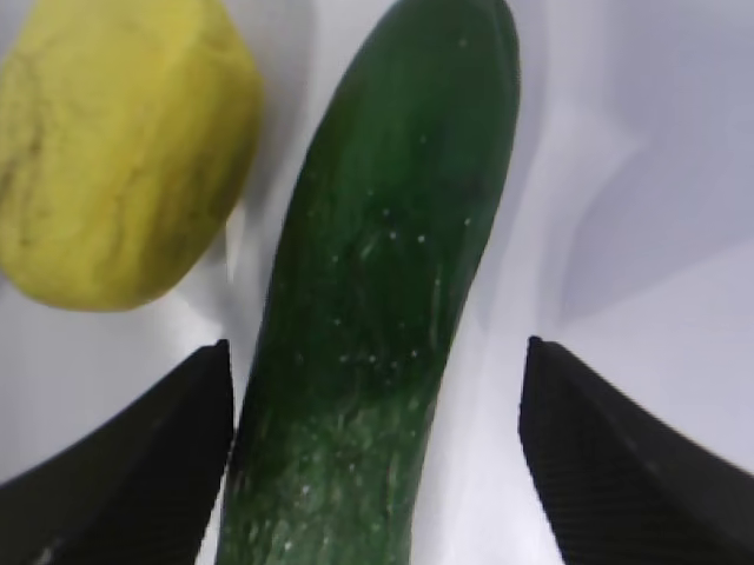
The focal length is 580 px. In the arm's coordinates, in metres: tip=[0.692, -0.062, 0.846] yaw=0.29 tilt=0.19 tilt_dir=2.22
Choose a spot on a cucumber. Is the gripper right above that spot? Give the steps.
Cucumber: pixel (389, 270)
Going straight down, the gripper lands at: (374, 382)
Gap right in the picture: about 0.003 m
Gap up in the picture: about 0.028 m
Picture right, in the arm's axes = (cos(yaw), sin(yaw)) = (cos(0.29), sin(0.29)) = (0.958, 0.286)
Picture up, in the arm's axes = (-sin(yaw), cos(yaw)) = (-0.286, 0.958)
Move = gap right * picture right + gap up * picture up = 0.003 * (0.958, 0.286) + 0.028 * (-0.286, 0.958) = (-0.005, 0.028) m
New position = tip + move = (0.692, -0.062) + (-0.005, 0.028) = (0.687, -0.034) m
Distance to move = sqrt((-0.005)^2 + 0.028^2) = 0.028 m
Lined up (within 0.02 m)? 0.028 >= 0.02, so no
